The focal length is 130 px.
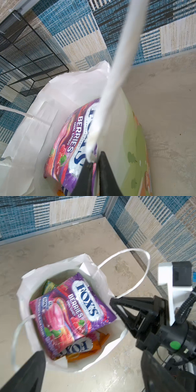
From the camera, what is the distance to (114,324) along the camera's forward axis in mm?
314

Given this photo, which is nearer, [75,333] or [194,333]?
[194,333]

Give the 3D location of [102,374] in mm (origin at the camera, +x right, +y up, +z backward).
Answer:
(15, -256, -475)

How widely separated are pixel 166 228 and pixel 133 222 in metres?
0.173

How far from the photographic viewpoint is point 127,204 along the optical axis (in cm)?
65.9

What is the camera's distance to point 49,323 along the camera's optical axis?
0.906 feet

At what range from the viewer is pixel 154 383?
83 millimetres

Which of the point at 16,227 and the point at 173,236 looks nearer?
the point at 16,227

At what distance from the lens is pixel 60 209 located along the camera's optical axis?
569mm

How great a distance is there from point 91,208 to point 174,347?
27.75 inches

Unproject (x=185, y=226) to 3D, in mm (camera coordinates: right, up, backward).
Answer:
(340, 248, -516)

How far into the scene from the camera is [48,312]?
0.921ft

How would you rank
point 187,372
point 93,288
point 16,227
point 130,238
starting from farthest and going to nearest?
1. point 130,238
2. point 16,227
3. point 187,372
4. point 93,288

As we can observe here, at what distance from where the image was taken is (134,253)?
2.520 ft

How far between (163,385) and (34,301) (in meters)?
0.290

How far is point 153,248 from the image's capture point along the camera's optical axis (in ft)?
2.163

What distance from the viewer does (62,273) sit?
1.083 feet

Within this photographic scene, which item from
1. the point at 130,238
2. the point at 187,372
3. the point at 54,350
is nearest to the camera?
the point at 54,350

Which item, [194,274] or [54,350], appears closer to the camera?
[194,274]

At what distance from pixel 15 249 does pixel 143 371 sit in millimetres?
581

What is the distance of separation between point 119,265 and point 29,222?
44.3 cm

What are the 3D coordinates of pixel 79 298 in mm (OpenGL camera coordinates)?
(-43, -8, -294)

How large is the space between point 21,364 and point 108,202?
0.795m
